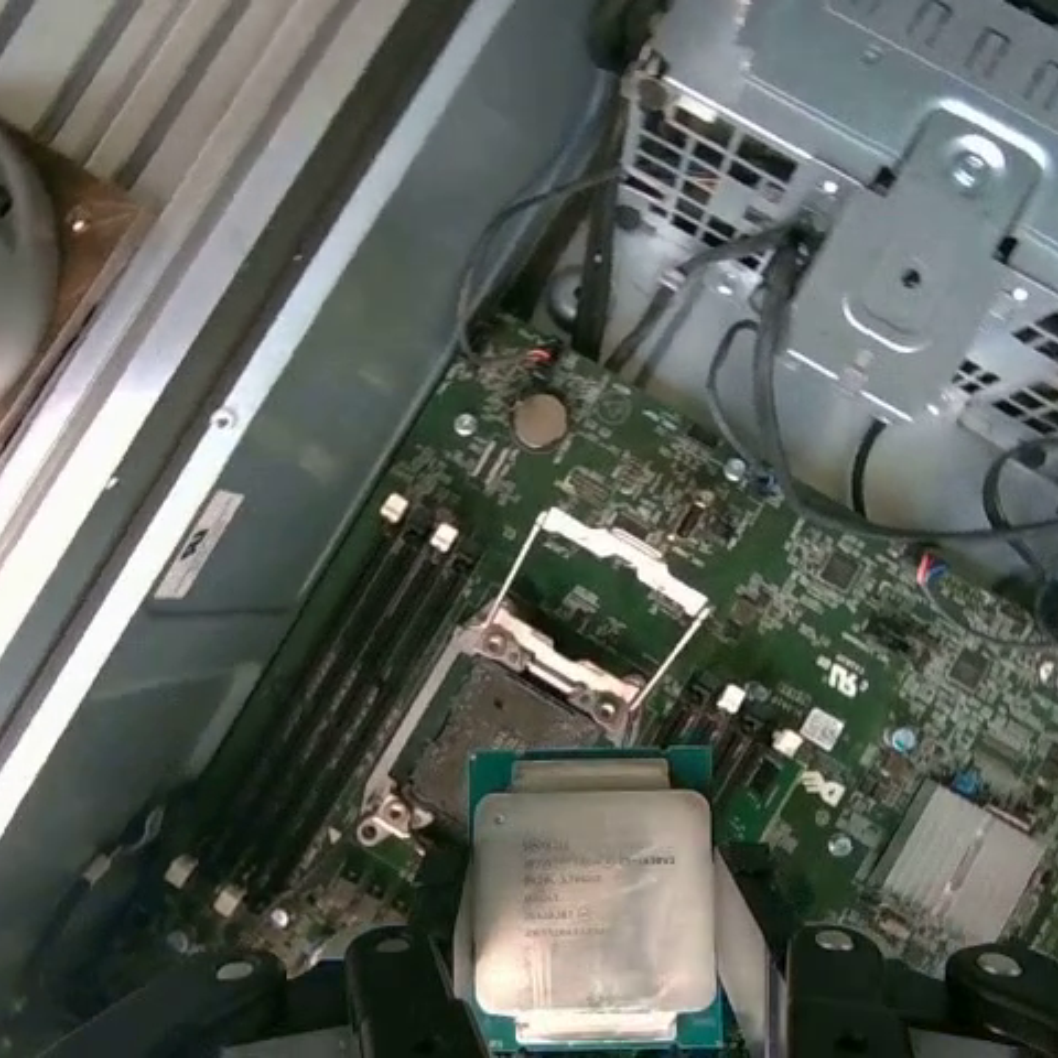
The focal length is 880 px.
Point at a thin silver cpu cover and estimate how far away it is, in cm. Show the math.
Location: (591, 882)
Edge pixels: (589, 791), (596, 1011)
Span in the image = √((596 − 589)² + (1011 − 791)²) = 220 px
Actual span ≈ 3.8 cm
Depth = focal length × actual span / span in the image = 880 × 3.8 / 220 = 15.2 cm
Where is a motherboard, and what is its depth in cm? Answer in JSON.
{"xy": [567, 571], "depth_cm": 32.1}
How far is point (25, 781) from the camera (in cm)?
17.3
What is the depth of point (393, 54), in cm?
17.9
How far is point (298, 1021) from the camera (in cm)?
10.1
